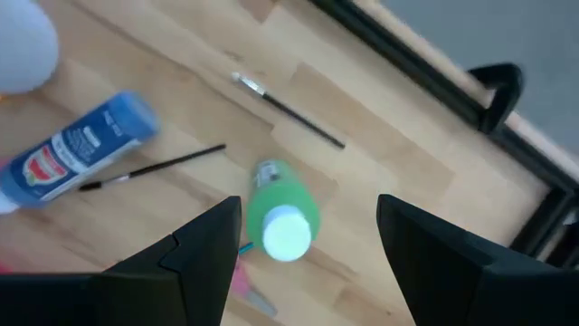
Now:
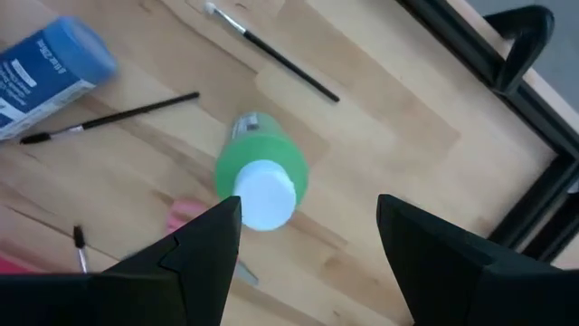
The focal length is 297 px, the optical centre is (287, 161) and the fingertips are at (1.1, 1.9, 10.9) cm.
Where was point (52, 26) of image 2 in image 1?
[115, 100]
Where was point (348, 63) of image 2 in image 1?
[351, 115]
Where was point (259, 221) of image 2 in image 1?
[278, 255]
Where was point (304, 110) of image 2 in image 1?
[315, 157]
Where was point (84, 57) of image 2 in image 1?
[137, 122]
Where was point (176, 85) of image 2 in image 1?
[206, 139]
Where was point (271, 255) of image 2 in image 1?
[289, 288]
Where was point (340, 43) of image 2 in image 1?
[343, 99]
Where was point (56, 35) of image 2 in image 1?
[118, 107]
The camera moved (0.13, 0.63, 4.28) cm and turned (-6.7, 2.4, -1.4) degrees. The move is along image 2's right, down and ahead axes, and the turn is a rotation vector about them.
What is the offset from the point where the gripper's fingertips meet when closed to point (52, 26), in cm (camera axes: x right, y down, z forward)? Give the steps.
Match in image 1: (115, 100)
Lens distortion: small
Without the rotation = (115, 100) rotated by (6.7, -2.4, 1.4) degrees = (94, 56)
Parallax in x = 94 - 52 = 42 px
Pixels from centre = 94 - 287 = -193 px
Depth = (focal length * move right - pixels from centre * move ahead) / parallax = (297 * 0.13 - (-193) * 4.28) / 42 = (38.61 - (-826.04)) / 42 = 864.65 / 42 = 20.6 cm
Right of the camera ≈ -16.5 cm
Down from the camera ≈ -9.4 cm
Offset = (right, down, depth) - fingertips = (-16.5, -9.4, 20.6) - (1.1, 1.9, 10.9) = (-17.6, -11.3, 9.7) cm
Would closing now pinch that exact spot? no
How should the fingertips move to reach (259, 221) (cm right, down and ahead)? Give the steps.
Match in image 1: (278, 255)
Lens distortion: small
Without the rotation = (278, 255) rotated by (6.7, -2.4, 1.4) degrees = (264, 218)
Parallax in x = 264 - 259 = 5 px, too small to triangulate
Depth ≈ 12.9 cm
Right of the camera = (x - centre x) * depth / focal length = (259 - 287) * 12.9 / 297 = -1.2 cm
Down from the camera = (y - centre y) * depth / focal length = (221 - 161) * 12.9 / 297 = 2.6 cm
Offset = (right, down, depth) - fingertips = (-1.2, 2.6, 12.9) - (1.1, 1.9, 10.9) = (-2.3, 0.7, 2.0) cm
Would closing now pinch that exact spot? no
